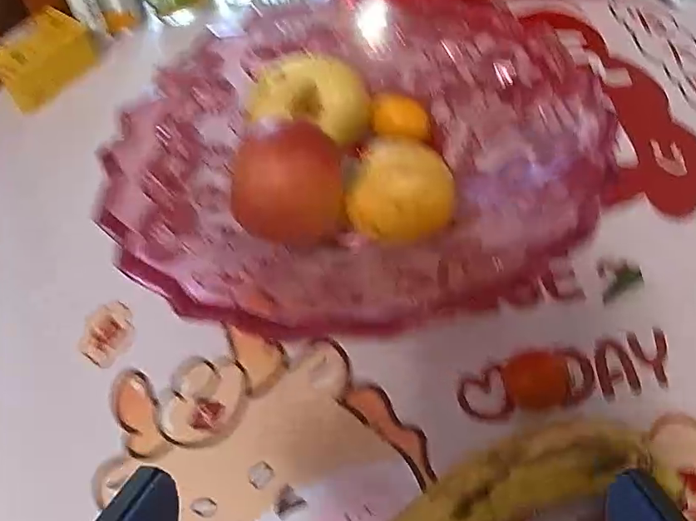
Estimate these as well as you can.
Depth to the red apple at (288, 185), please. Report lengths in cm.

Relative to the camera, the red apple at (288, 185) sits at a depth of 23.0 cm.

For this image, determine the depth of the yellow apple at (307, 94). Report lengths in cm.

Looking through the camera, the yellow apple at (307, 94) is about 26.6 cm away.

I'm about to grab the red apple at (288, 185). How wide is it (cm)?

Edge to edge, the red apple at (288, 185) spans 5.8 cm.

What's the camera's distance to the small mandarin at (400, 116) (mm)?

The range from the camera to the small mandarin at (400, 116) is 292 mm.

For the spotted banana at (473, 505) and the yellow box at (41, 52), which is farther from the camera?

Of the spotted banana at (473, 505) and the yellow box at (41, 52), the one farther from the camera is the yellow box.

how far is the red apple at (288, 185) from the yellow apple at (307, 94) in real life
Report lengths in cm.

The distance of the yellow apple at (307, 94) from the red apple at (288, 185) is about 7.5 cm.

